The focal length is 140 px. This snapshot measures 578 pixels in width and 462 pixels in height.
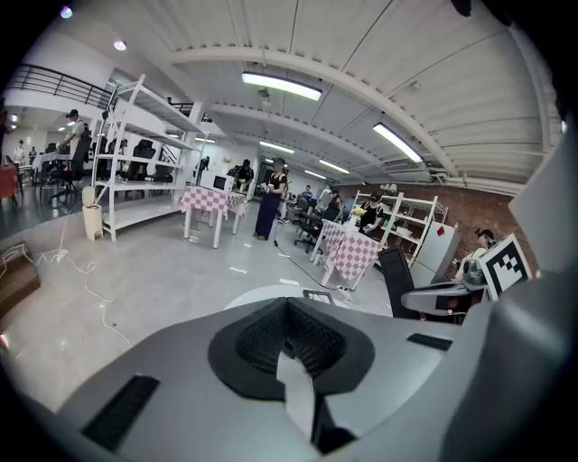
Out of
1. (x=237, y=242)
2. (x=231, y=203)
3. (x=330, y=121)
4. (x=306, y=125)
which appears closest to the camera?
(x=231, y=203)

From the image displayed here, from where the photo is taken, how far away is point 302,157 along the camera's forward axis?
4.626 metres

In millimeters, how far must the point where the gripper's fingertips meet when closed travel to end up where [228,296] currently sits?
1260

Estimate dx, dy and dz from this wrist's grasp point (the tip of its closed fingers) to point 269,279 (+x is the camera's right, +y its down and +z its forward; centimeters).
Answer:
(-18.1, 51.5, 146.2)

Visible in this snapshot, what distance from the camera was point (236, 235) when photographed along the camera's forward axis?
8.189 feet

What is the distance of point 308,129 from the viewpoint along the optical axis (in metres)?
2.984

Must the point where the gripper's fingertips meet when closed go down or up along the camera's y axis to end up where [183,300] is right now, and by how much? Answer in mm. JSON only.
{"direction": "down", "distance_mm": 505}

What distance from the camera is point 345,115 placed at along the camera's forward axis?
6.950 ft

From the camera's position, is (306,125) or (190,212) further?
(306,125)

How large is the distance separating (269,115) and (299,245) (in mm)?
3295

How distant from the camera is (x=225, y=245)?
1.978m

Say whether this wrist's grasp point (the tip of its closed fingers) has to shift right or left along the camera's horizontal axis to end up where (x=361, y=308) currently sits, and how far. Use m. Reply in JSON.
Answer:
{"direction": "right", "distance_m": 0.969}

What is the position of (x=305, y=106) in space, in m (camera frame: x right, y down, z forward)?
(0.451, -2.626, 2.220)

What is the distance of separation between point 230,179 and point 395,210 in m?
3.604

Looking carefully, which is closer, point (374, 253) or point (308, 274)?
point (374, 253)

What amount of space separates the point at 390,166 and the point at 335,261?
3444mm

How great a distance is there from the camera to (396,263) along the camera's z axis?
18.8 cm

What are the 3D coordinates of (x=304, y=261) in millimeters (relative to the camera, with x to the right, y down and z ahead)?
(362, 515, 2330)

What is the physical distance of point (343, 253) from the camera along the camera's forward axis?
153.5 cm

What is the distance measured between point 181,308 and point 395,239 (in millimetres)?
4420

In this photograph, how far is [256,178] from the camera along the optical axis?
504.3 centimetres

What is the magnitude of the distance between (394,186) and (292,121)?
3.182 metres

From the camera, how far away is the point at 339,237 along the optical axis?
1545 mm

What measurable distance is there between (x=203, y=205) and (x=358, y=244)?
2012 millimetres

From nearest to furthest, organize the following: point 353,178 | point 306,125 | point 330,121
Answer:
point 330,121, point 306,125, point 353,178

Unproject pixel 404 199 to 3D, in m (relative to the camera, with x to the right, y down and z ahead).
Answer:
(2.880, -0.770, 2.606)
